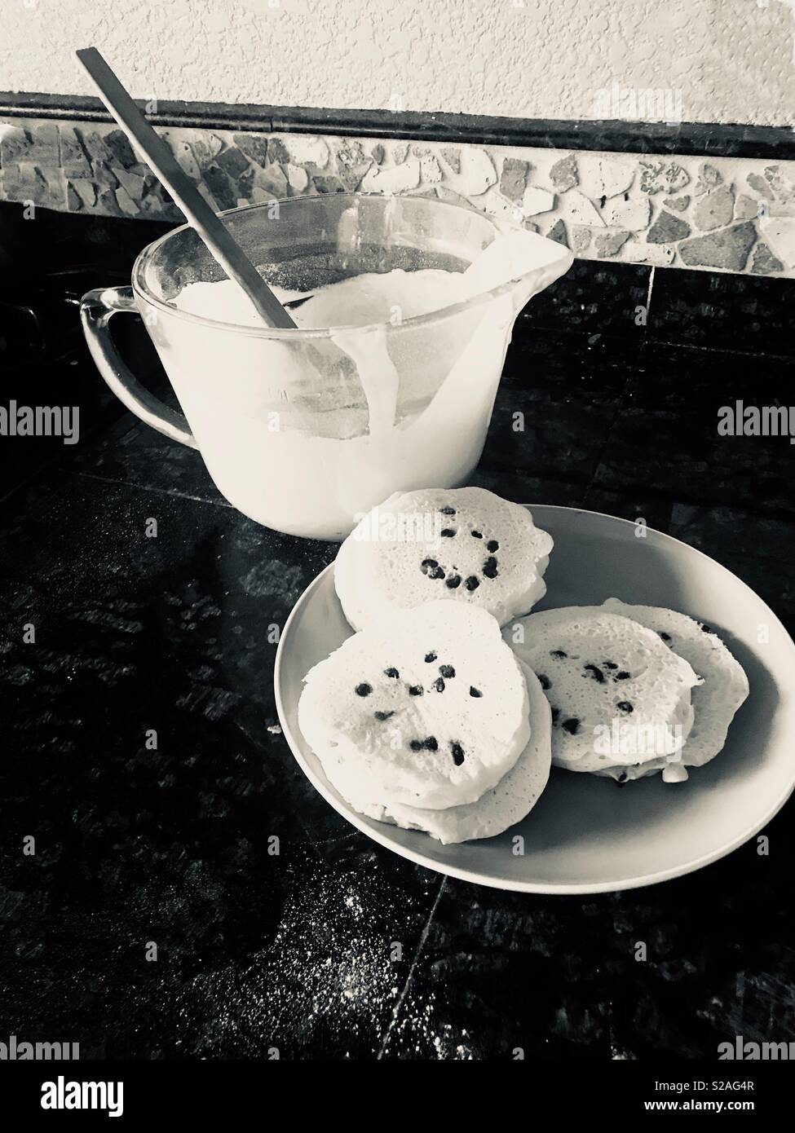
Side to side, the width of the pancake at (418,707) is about 94 millimetres.
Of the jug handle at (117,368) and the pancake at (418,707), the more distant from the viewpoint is the jug handle.
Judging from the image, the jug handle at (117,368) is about 102 millimetres long.
